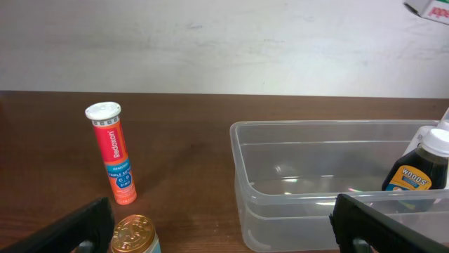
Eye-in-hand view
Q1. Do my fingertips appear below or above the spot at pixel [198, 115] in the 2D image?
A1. below

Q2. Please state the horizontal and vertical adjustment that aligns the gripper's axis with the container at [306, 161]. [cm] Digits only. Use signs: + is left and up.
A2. [-12.1, -12.3]

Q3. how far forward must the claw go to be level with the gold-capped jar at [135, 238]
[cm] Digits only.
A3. 7.0

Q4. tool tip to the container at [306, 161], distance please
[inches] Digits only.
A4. 10.8

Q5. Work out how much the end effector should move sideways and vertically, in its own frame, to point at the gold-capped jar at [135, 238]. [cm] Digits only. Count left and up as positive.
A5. [+8.2, -11.0]

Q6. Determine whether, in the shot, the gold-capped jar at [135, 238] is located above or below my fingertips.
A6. below

